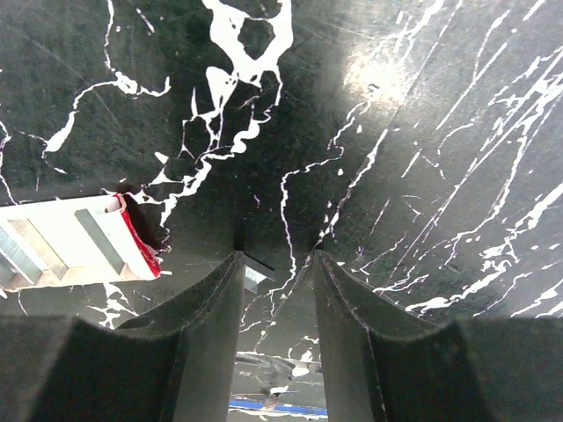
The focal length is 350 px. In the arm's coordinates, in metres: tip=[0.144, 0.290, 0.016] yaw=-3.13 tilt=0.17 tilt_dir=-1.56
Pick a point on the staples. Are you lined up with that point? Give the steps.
Staples: at (256, 274)
Where the gripper would land: (278, 256)
Offset right in the image ≈ -0.010 m
Offset up in the image ≈ -0.012 m
Image right, in the arm's axes = (cos(yaw), sin(yaw)) = (cos(-3.13), sin(-3.13)) = (-1.000, -0.012)
Image up, in the arm's axes = (-sin(yaw), cos(yaw)) = (0.012, -1.000)
Move = offset right × image right + offset up × image up = -0.010 × (-1.000, -0.012) + (-0.012) × (0.012, -1.000) = (0.010, 0.012) m
Goal = tip + move = (0.144, 0.290) + (0.010, 0.012) = (0.154, 0.302) m
Length of the move = √(0.010² + 0.012²) = 0.016 m
Lined up (within 0.02 m)? 0.016 < 0.02, so yes
